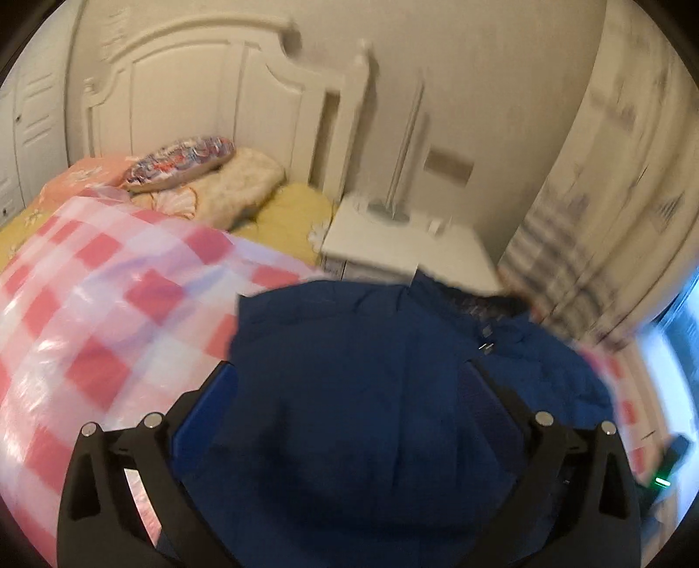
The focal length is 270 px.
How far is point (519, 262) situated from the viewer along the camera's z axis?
0.698 meters

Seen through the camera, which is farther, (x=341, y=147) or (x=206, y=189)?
(x=341, y=147)

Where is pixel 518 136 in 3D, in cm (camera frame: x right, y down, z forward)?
(61.4, -54.2, 71.1)

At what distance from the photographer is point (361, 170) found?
35.30 inches

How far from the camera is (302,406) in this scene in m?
0.180

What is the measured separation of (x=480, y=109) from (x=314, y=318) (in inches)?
35.69

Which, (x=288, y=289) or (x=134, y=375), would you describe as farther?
(x=288, y=289)

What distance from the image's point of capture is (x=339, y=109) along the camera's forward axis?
71.6 cm

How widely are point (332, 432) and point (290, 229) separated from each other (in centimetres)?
62.3

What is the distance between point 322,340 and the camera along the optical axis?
23.3 centimetres

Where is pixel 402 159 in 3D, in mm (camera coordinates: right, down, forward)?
(187, -443, 843)

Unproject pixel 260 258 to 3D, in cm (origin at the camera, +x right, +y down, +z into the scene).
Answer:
(-11.7, -3.9, 34.6)

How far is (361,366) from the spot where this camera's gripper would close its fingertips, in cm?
9.5

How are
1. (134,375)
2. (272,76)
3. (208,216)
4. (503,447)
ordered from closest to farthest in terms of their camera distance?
(503,447) → (134,375) → (208,216) → (272,76)

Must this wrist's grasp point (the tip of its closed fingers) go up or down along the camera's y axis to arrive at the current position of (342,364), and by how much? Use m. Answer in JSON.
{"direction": "down", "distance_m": 0.028}

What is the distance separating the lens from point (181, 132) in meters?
0.799

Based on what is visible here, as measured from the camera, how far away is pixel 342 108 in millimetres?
712

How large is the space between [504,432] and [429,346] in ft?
0.655

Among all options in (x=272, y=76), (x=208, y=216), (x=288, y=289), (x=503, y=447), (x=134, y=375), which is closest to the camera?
(x=503, y=447)

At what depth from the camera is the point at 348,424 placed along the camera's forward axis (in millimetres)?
174

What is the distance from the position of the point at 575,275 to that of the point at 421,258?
456 millimetres

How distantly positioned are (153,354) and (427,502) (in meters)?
0.265

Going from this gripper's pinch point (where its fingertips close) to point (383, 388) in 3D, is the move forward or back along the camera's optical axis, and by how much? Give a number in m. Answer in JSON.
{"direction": "forward", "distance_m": 0.077}

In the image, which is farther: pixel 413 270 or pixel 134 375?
pixel 413 270

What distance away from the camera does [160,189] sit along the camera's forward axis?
557 millimetres

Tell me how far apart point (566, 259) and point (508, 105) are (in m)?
0.556

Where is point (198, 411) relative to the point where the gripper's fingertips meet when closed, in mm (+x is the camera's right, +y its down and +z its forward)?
(-50, 7, -56)
